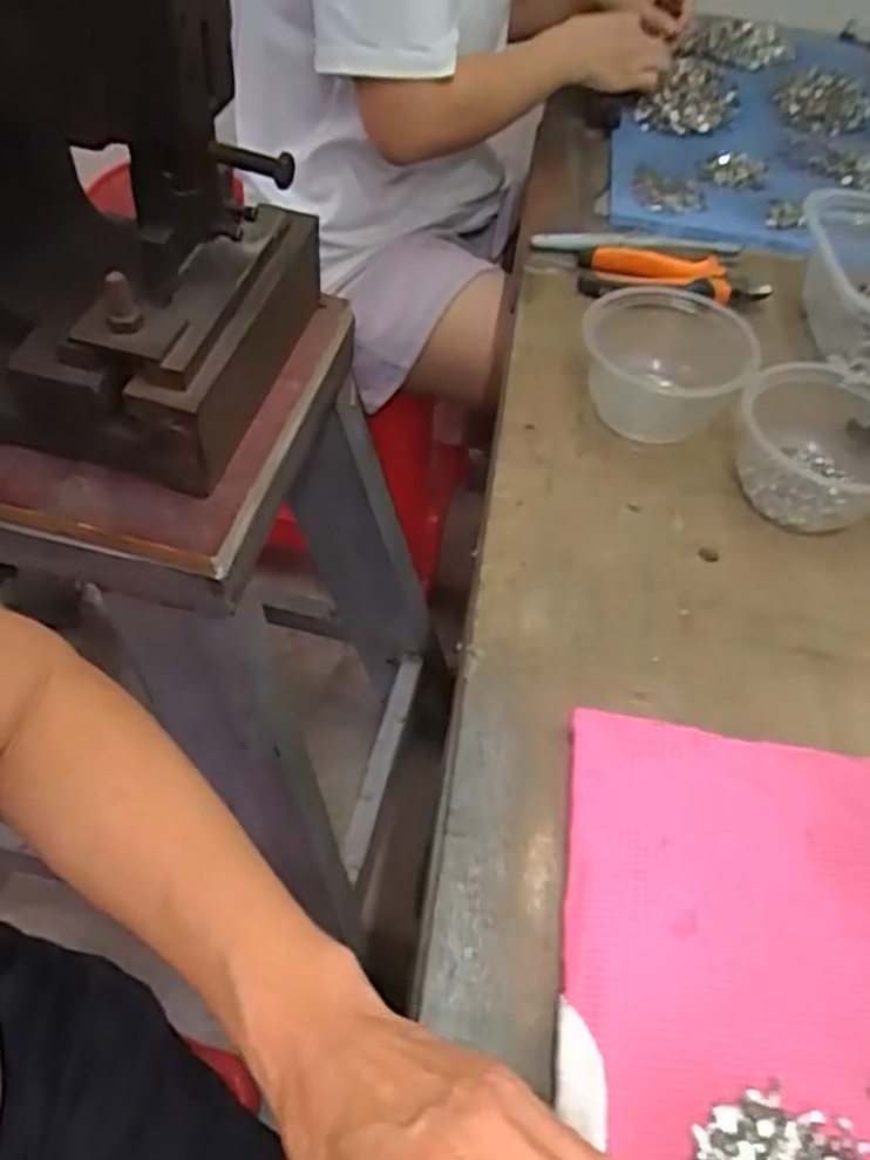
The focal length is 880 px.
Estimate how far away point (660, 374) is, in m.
0.577
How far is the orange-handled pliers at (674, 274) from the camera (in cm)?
71.0
